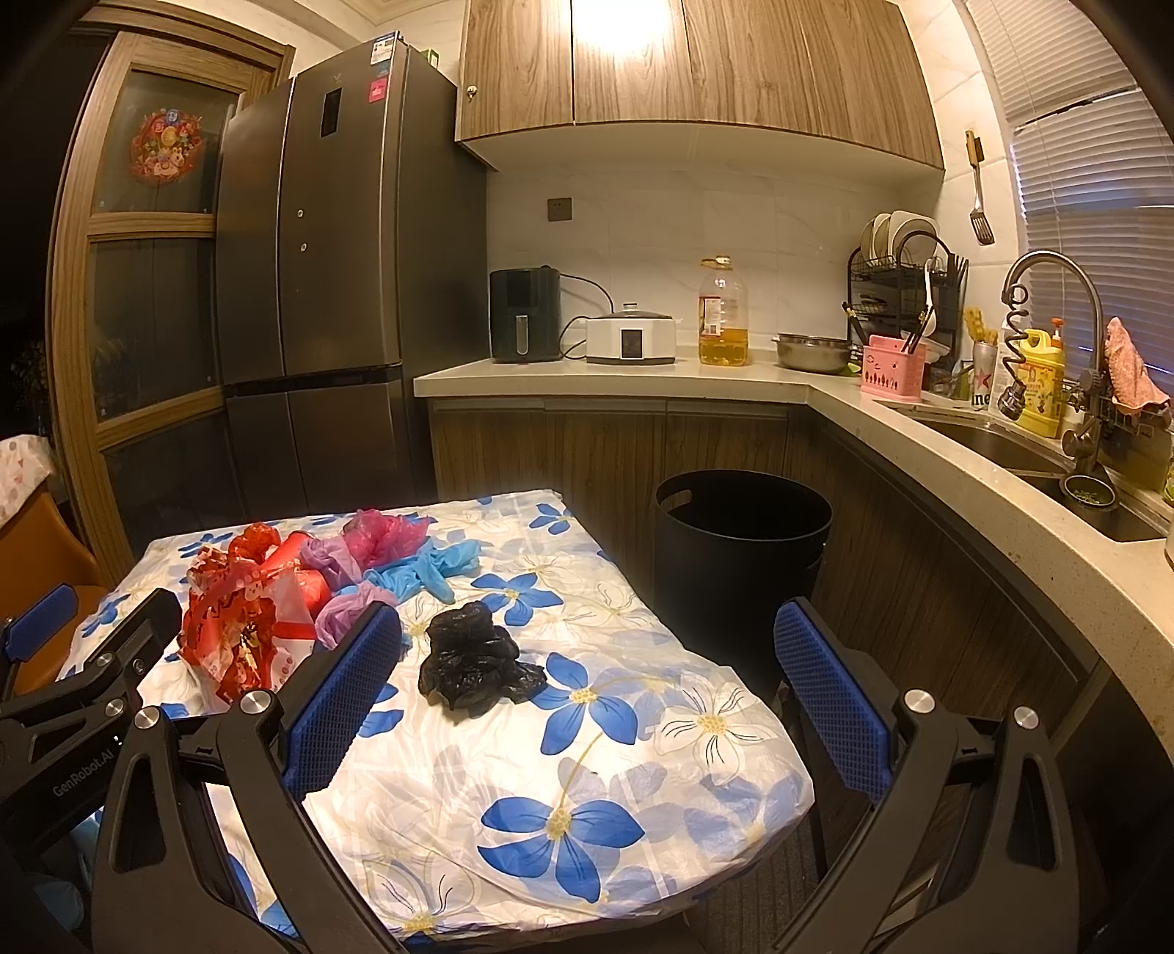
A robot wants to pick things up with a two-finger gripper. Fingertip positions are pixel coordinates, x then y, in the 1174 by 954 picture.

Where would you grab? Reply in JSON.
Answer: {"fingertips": [[416, 653], [505, 622]]}

